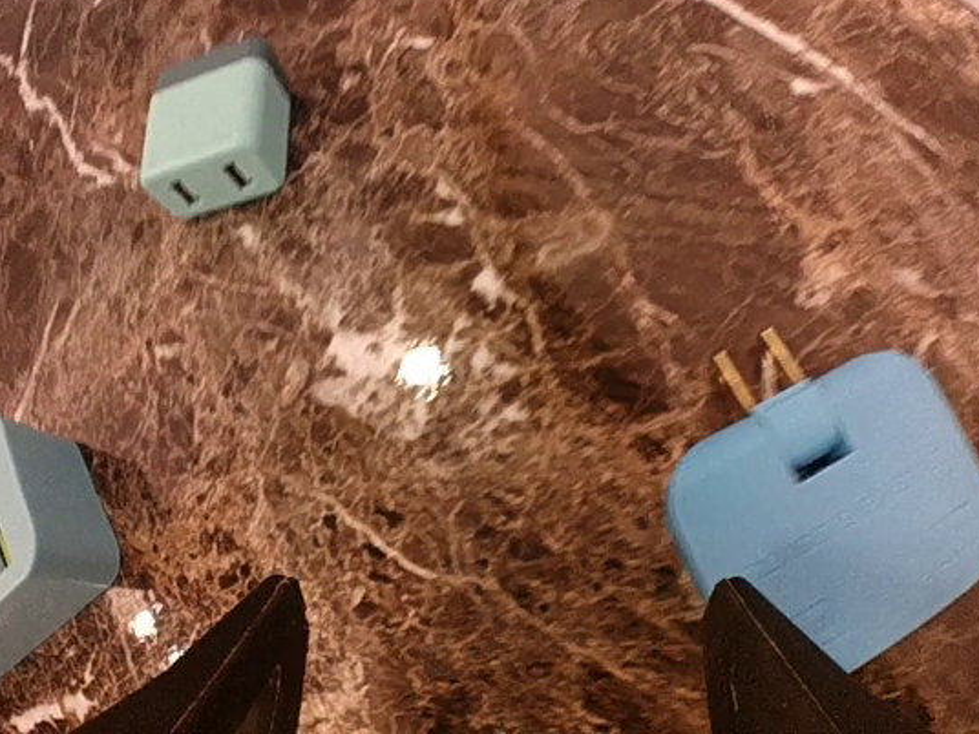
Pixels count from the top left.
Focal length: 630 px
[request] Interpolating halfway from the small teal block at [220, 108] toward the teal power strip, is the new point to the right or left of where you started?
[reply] Left.
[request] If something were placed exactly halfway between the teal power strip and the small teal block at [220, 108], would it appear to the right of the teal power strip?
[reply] Yes.
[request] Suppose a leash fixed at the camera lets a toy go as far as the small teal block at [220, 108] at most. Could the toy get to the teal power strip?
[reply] Yes.
